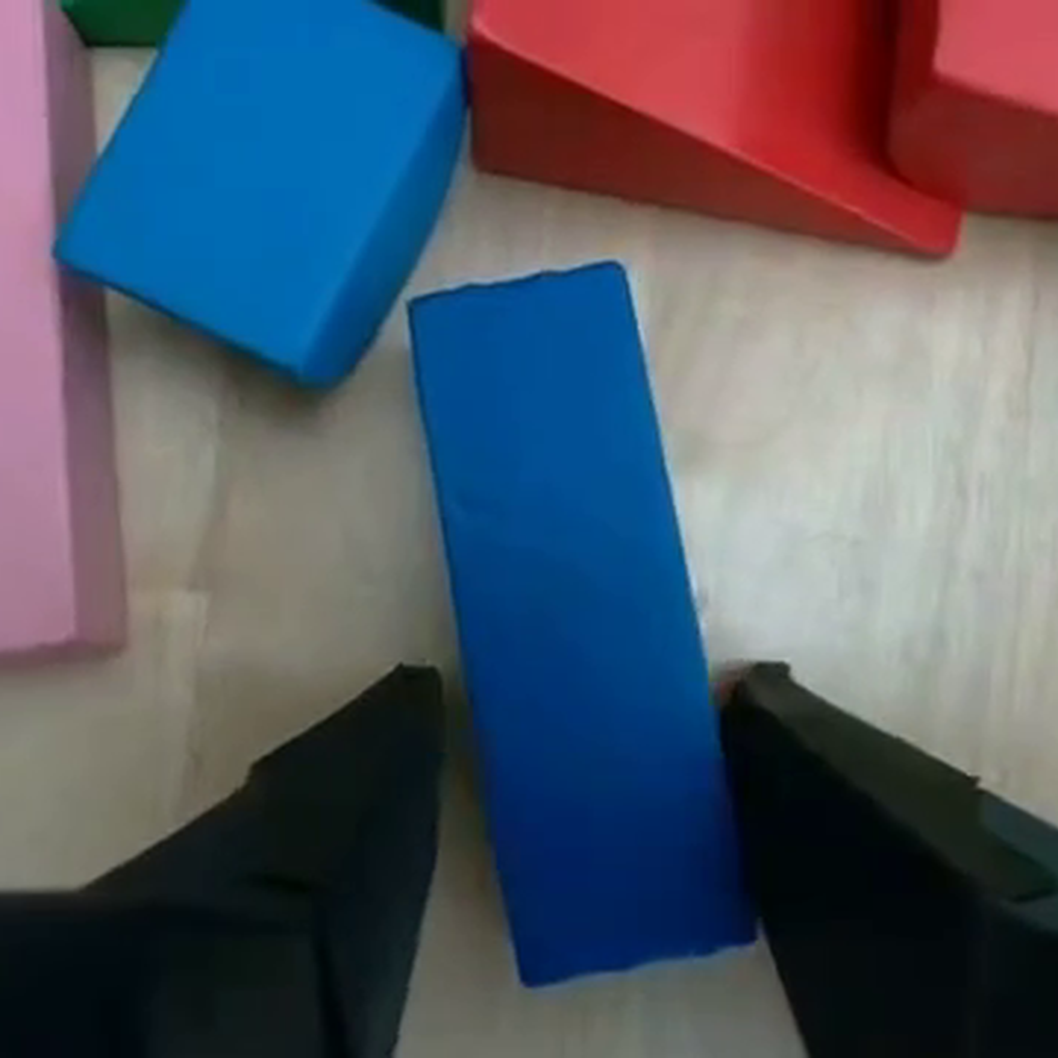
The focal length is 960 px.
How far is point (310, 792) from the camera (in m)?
0.071
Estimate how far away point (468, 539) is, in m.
0.097
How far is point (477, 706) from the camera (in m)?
0.095
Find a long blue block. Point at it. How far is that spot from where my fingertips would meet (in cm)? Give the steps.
Where the fingertips would meet: at (592, 696), depth ≈ 10.9 cm
Long blue block: at (571, 601), depth ≈ 9.6 cm
Forward = object depth - fingertip depth = 9.6 - 10.9 = -1.3 cm
Right of the fingertips ≈ -0.3 cm
Down from the fingertips ≈ -1.2 cm
Total distance = √(forward² + right² + down²) = √((-1.3)² + (-0.3)² + (-1.2)²) = 1.8 cm
